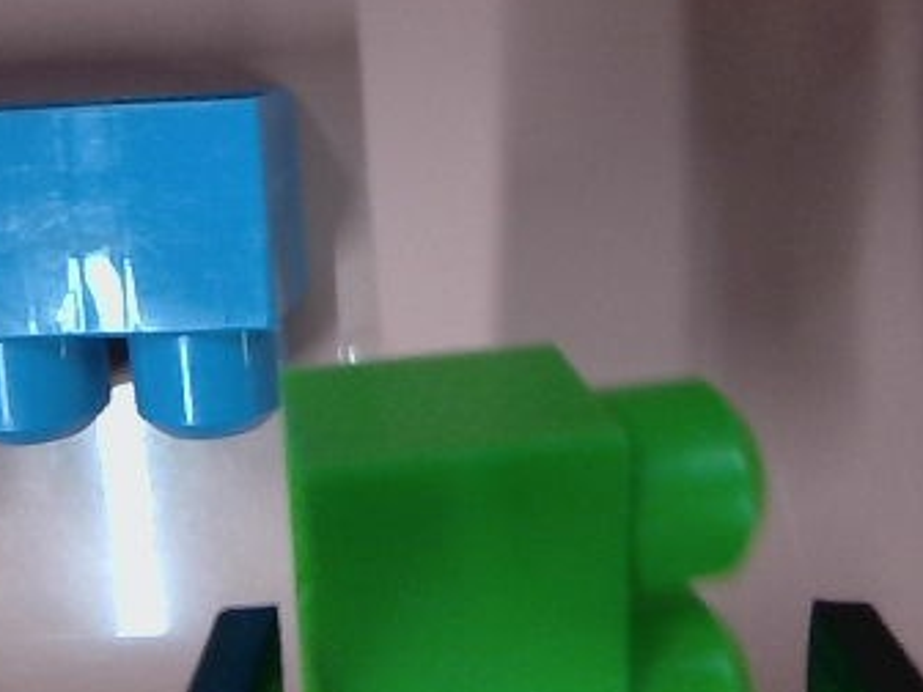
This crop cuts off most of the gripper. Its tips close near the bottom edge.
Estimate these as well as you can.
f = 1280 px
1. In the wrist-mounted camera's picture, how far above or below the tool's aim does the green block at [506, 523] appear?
2.8 centimetres up.
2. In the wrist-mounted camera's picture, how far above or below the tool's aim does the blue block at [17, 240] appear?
4.7 centimetres up.
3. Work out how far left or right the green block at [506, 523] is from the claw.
0.6 centimetres to the left.
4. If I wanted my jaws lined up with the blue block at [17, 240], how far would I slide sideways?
8.1 centimetres to the left.
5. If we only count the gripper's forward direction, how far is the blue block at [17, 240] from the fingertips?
5.1 centimetres.
